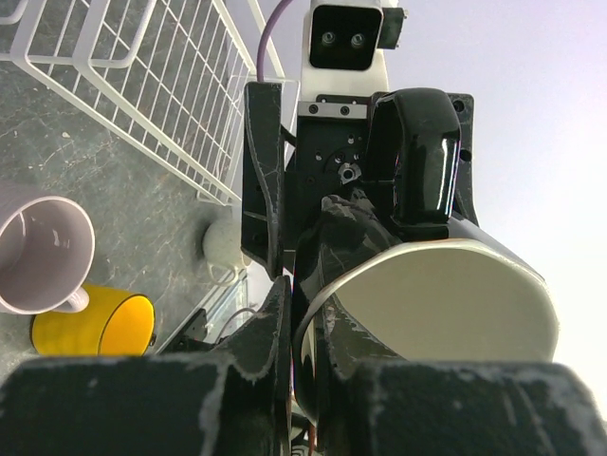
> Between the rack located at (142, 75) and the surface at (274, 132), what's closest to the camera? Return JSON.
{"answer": "surface at (274, 132)"}
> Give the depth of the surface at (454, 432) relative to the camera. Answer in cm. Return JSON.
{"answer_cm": 3.0}
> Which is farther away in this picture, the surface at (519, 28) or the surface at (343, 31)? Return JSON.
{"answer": "surface at (519, 28)"}
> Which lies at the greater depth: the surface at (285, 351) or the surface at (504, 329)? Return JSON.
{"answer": "surface at (504, 329)"}
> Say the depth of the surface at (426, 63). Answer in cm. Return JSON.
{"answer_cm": 65.9}
